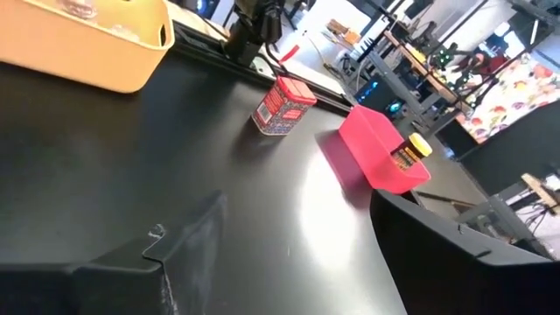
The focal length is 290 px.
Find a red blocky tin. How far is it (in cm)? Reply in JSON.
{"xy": [289, 101], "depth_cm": 41.1}
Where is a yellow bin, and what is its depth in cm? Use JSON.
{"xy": [66, 46], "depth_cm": 26.2}
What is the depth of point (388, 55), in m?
3.996
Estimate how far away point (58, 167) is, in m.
0.236
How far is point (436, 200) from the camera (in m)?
3.122
